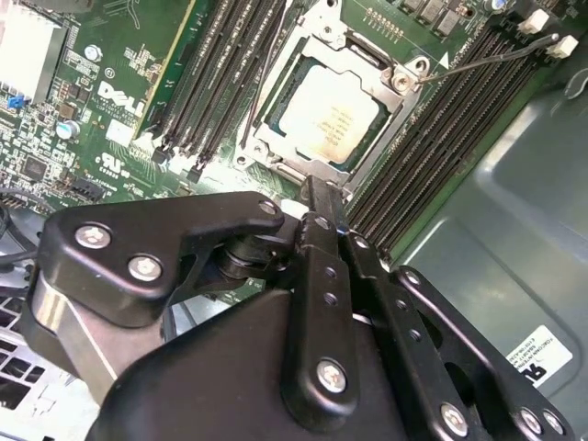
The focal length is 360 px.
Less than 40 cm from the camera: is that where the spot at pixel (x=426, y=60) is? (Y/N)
Y
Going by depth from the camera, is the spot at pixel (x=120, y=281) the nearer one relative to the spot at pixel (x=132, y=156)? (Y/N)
Y
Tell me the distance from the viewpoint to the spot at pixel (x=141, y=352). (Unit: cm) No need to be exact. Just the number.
6
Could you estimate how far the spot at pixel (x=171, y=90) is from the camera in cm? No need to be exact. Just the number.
19
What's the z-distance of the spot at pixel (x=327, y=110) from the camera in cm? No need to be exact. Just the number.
19
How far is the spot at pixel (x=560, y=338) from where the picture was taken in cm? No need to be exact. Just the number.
13
